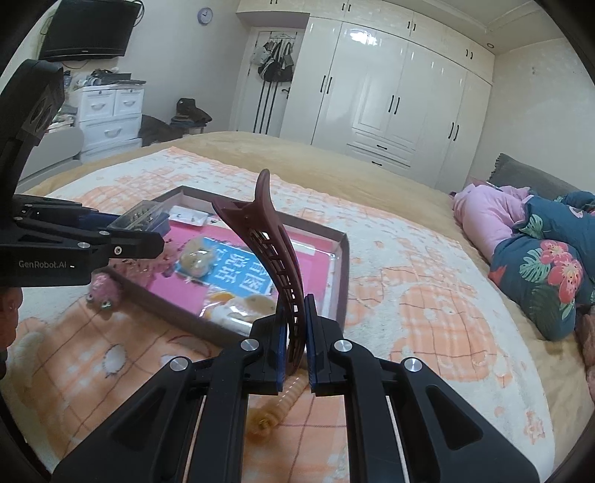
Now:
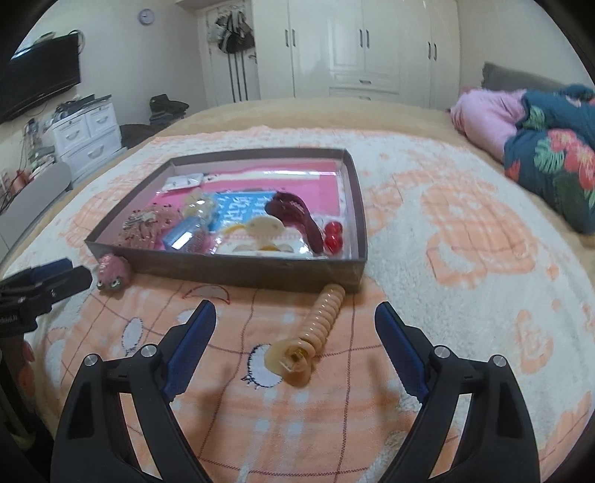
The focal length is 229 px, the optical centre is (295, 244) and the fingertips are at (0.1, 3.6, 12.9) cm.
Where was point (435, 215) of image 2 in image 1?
[409, 318]
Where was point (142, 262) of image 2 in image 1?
[135, 294]
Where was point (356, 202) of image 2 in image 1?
[341, 293]
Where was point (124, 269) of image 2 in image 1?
[116, 295]
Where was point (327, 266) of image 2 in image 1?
[301, 351]
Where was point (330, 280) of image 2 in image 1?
[301, 365]
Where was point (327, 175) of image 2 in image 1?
[322, 253]
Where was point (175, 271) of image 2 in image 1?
[164, 314]
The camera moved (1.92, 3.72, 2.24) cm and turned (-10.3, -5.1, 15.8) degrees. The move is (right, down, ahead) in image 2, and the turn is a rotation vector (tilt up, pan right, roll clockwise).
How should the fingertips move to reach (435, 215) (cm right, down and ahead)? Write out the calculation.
In image 1: (409, 318)
Lens distortion: too large to triangulate
Depth ≈ 23.5 cm
Right of the camera ≈ 16.8 cm
Down from the camera ≈ -3.4 cm
Offset = (right, down, depth) - fingertips = (16.8, -3.4, 23.5) - (0.1, 3.6, 12.9) = (16.7, -7.0, 10.6) cm
Is that point where the fingertips would close? no
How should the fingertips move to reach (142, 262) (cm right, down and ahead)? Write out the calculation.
In image 1: (135, 294)
Lens distortion: noticeable, but triangulation still works here
With the camera's turn undone = (135, 294) rotated by (10.3, 5.1, -15.8) degrees = (181, 286)
Parallax in x = 181 - 142 = 39 px
Pixels from centre = 181 - 295 = -114 px
Depth = (focal length * move right - pixels from centre * move ahead) / parallax = (229 * 1.92 - (-114) * 2.24) / 39 = (439.68 - (-255.36)) / 39 = 695.04 / 39 = 17.8 cm
Right of the camera ≈ -14.2 cm
Down from the camera ≈ 1.7 cm
Offset = (right, down, depth) - fingertips = (-14.2, 1.7, 17.8) - (0.1, 3.6, 12.9) = (-14.3, -1.9, 4.9) cm
Is that point where the fingertips would close? no
